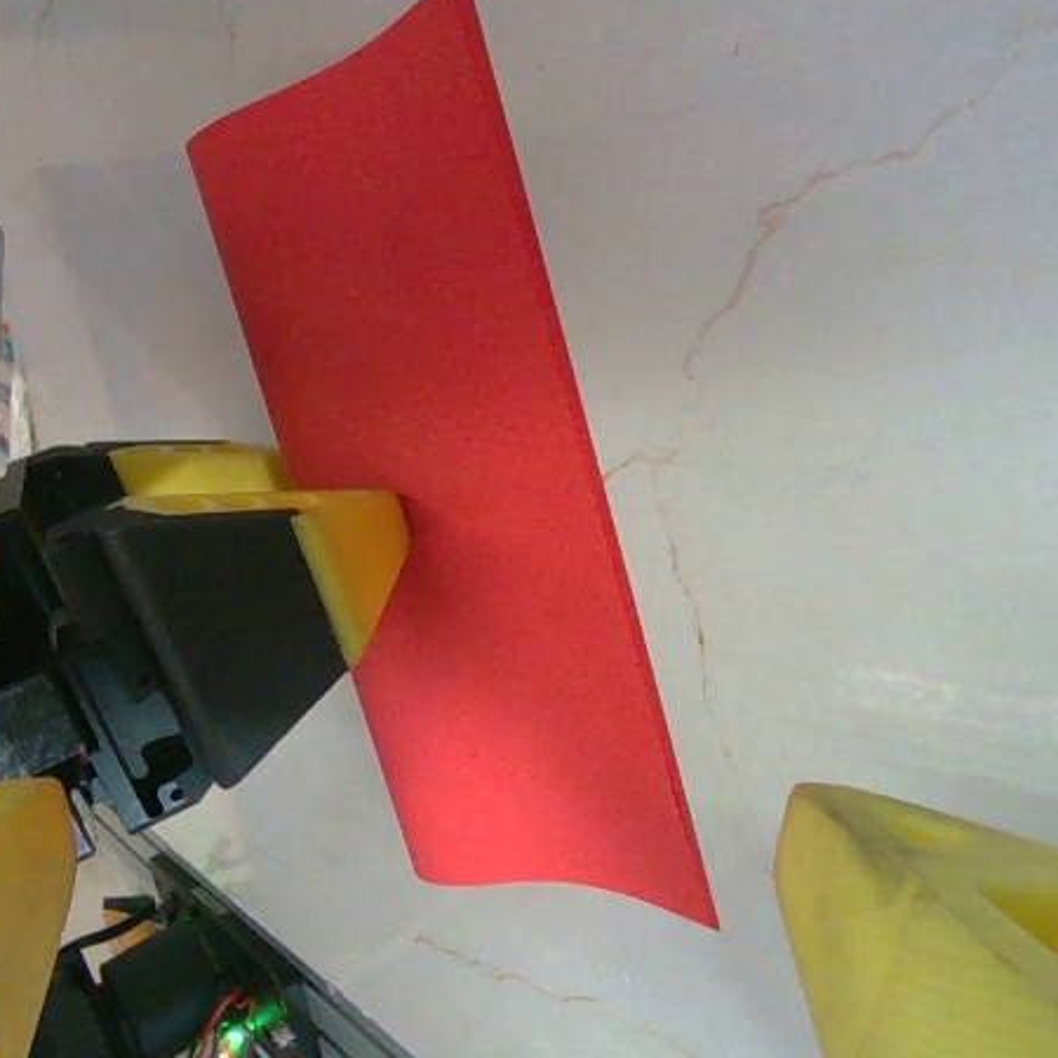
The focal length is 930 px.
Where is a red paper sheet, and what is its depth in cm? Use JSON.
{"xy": [363, 189], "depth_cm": 21.1}
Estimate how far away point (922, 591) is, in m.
0.133
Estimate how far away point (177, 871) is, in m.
0.576
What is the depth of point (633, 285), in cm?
15.8
